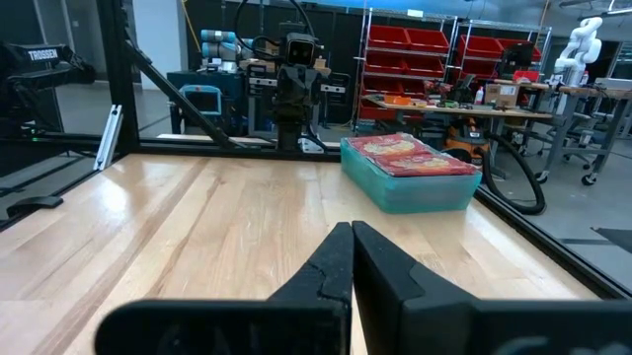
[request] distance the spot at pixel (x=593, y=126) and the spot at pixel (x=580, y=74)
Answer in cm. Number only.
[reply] 75.6
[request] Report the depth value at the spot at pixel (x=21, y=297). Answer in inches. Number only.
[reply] 11.9
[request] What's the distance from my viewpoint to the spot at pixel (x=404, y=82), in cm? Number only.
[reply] 415.5
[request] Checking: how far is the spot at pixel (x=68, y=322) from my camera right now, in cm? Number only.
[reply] 27.9
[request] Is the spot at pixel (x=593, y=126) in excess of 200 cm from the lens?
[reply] yes
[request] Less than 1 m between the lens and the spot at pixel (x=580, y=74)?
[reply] no
